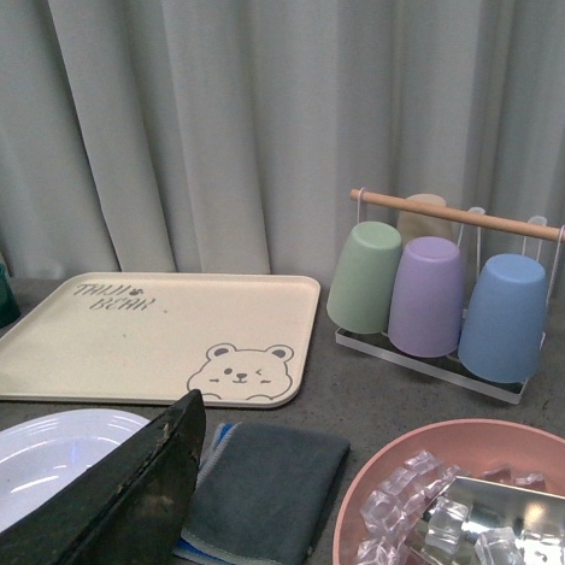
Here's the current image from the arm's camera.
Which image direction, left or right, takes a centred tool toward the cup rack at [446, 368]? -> right
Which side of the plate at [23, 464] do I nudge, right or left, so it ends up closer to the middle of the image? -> left
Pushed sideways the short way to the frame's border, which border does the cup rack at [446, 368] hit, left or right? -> right
